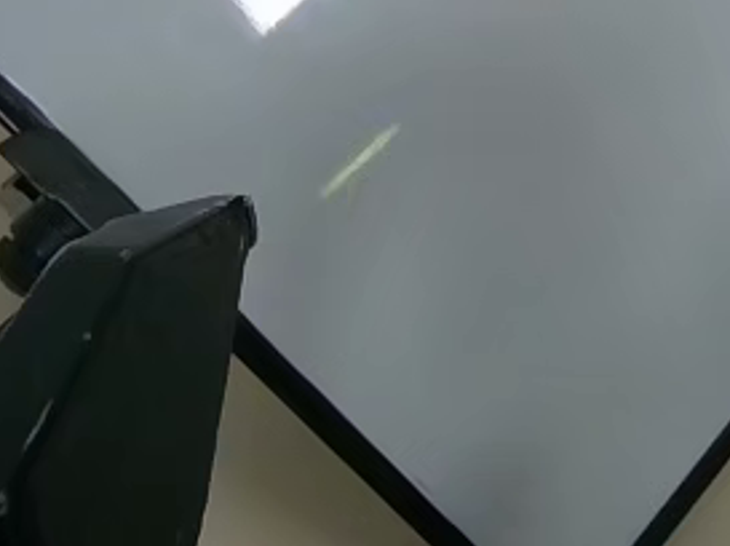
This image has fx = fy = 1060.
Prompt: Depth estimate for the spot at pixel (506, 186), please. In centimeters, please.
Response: About 18.0 centimeters

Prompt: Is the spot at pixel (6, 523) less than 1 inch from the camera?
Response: No

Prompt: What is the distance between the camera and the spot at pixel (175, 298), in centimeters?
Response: About 8.6 centimeters

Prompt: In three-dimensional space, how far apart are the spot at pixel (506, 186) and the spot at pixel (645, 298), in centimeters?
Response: About 3.4 centimeters

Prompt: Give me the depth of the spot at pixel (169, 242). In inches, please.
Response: About 3.4 inches

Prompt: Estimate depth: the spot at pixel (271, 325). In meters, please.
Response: About 0.168 meters

